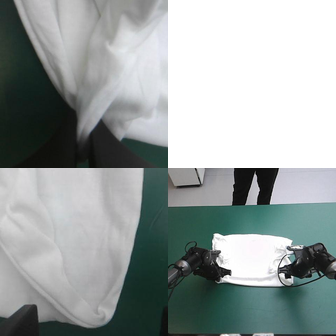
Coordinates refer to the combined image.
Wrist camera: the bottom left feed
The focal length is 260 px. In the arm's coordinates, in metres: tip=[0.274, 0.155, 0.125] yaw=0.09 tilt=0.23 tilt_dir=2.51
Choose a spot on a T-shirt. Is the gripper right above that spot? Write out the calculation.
T-shirt: pixel (60, 210)
Spot straight below the gripper: (109, 295)
Offset right in the image ~ -0.030 m
Offset up in the image ~ 0.051 m
Image right, in the arm's axes = (cos(yaw), sin(yaw)) = (cos(0.09), sin(0.09)) = (0.996, 0.090)
Image up, in the arm's axes = (-sin(yaw), cos(yaw)) = (-0.090, 0.996)
Move = offset right * image right + offset up * image up = -0.030 * (0.996, 0.090) + 0.051 * (-0.090, 0.996) = (-0.034, 0.048) m
Goal = tip + move = (0.274, 0.155) + (-0.034, 0.048) = (0.240, 0.203) m
Distance to move = sqrt((-0.034)**2 + 0.048**2) = 0.059 m
Lined up (within 0.02 m)? 0.059 >= 0.02, so no
